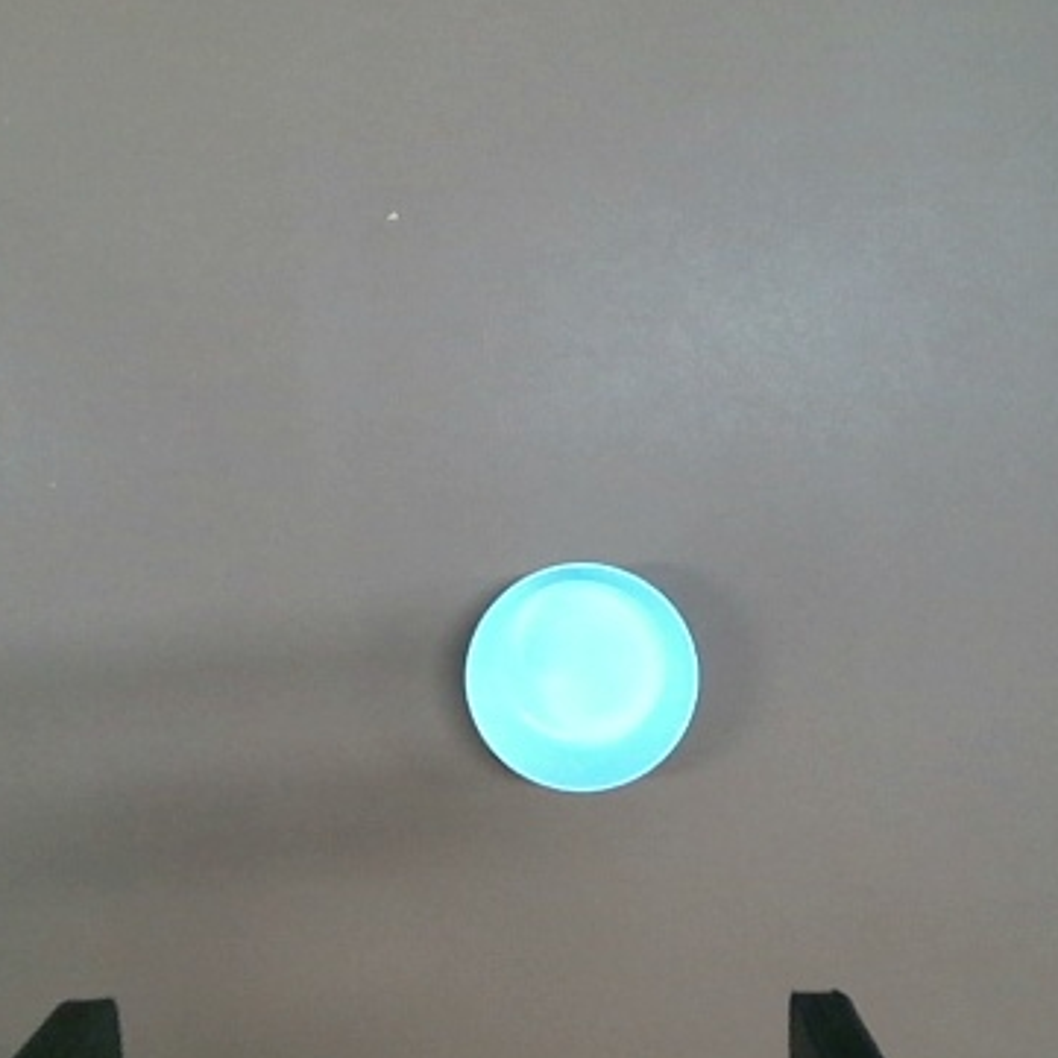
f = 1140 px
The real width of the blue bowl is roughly 12.3 cm.
